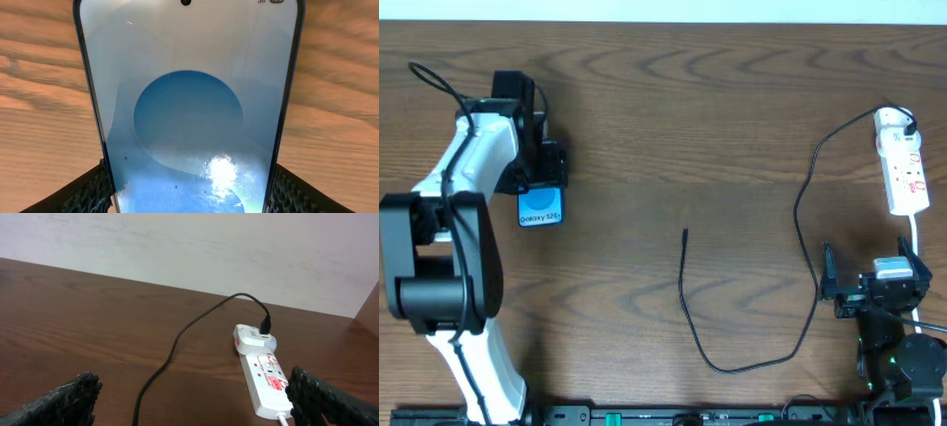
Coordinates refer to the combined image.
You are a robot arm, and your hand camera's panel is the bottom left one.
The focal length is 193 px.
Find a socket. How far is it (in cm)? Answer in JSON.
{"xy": [267, 381], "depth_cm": 29.6}
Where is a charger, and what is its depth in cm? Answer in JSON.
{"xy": [253, 340], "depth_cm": 33.6}
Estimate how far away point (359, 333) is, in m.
0.54
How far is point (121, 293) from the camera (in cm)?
52.2
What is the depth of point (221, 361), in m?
0.36
